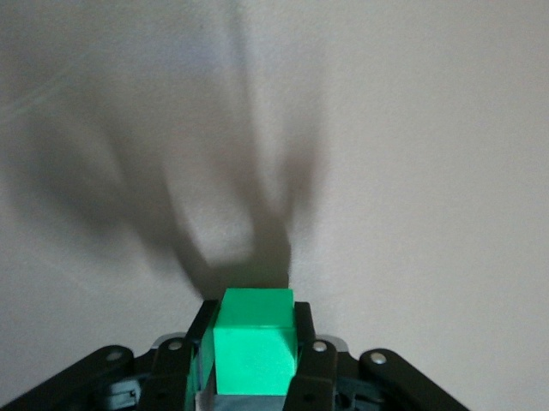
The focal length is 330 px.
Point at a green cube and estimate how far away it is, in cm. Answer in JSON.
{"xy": [255, 343], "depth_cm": 13.3}
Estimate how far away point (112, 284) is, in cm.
16.9
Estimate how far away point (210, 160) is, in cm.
15.0
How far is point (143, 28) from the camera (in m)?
0.12
